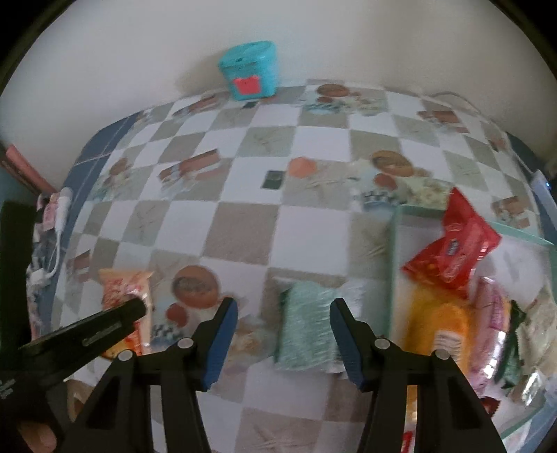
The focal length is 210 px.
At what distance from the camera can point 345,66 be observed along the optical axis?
0.257 m

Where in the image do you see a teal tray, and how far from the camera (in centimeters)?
(392, 265), 14.2 centimeters

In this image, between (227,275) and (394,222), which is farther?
(227,275)

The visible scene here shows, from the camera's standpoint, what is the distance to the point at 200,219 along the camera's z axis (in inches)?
8.26

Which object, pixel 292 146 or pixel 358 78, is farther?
pixel 358 78

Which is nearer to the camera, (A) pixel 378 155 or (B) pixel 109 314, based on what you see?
(B) pixel 109 314

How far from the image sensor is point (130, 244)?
0.214 metres

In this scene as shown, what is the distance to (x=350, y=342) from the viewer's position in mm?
80

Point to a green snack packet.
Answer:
[306,324]

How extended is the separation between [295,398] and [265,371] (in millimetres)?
34

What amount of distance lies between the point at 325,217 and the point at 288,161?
0.080m

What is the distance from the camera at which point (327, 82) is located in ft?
0.925

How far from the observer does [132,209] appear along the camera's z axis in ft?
0.772

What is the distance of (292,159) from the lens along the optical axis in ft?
0.731

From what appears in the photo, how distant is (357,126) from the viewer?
234mm

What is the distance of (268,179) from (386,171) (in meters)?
0.128

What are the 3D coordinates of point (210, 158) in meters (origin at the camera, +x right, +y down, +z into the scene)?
(-0.091, -0.110, 0.244)

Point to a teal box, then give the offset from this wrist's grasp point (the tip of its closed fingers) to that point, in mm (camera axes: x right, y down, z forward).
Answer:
(249, 70), offset (-49, -289, 100)

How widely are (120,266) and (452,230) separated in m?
0.333

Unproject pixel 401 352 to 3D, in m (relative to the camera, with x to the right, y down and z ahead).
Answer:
(0.047, 0.042, 0.067)
